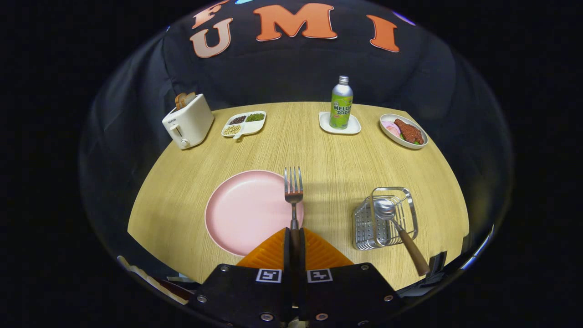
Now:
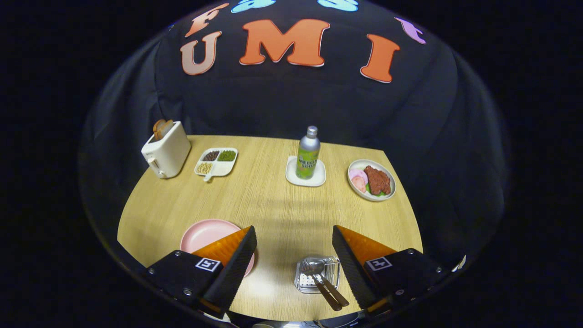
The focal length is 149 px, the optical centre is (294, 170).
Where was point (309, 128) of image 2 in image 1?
[341, 76]
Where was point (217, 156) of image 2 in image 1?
[245, 118]
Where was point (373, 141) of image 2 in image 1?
[394, 104]
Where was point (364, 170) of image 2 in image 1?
[394, 122]
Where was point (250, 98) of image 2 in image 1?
[270, 68]
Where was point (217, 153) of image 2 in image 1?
[244, 117]
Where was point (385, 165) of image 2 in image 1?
[411, 120]
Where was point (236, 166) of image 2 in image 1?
[266, 124]
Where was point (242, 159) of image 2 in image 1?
[272, 118]
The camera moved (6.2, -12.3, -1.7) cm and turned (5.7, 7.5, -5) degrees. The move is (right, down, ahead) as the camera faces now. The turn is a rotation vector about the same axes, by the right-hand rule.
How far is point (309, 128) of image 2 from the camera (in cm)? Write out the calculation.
Match in image 1: (341, 76)
Lens distortion: too large to triangulate
Estimated depth ≈ 36.6 cm
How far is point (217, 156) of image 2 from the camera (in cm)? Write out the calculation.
Match in image 1: (245, 118)
Lens distortion: too large to triangulate
Estimated depth ≈ 51.7 cm
